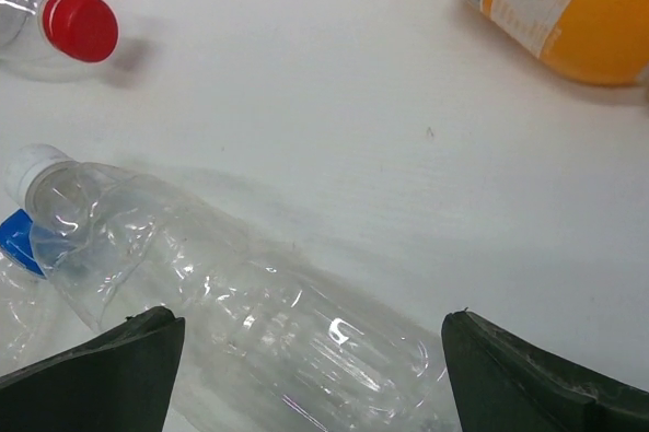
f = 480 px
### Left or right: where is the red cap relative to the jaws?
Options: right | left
left

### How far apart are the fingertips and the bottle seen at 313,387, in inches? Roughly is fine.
2 in

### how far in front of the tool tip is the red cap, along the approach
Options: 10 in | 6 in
6 in

